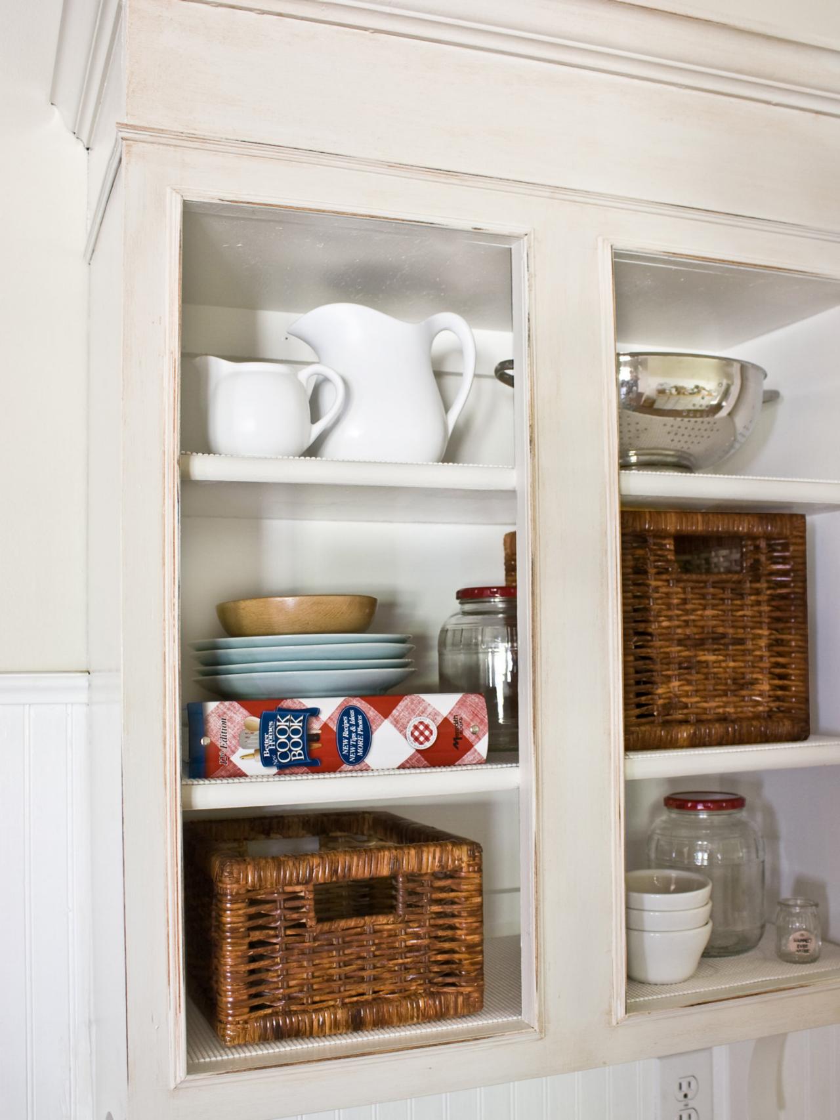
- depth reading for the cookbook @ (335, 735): 1.36 metres
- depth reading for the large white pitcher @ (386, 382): 1.44 metres
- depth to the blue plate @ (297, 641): 1.38 metres
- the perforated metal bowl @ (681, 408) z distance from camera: 1.53 metres
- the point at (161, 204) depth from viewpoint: 1.30 metres
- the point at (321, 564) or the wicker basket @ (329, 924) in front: The wicker basket @ (329, 924)
